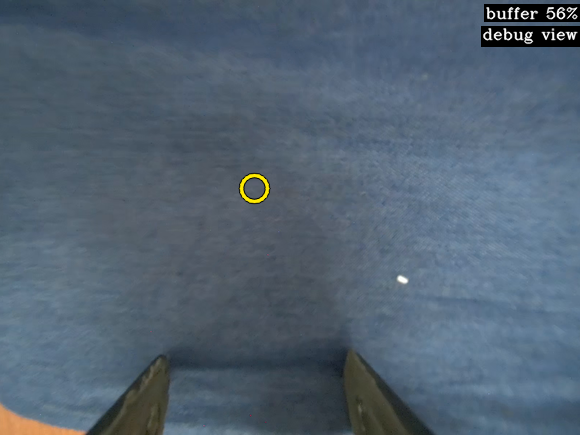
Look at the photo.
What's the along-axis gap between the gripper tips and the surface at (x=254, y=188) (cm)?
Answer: 2.4
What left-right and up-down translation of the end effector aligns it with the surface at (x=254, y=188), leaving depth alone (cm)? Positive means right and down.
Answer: (0.0, -5.9)
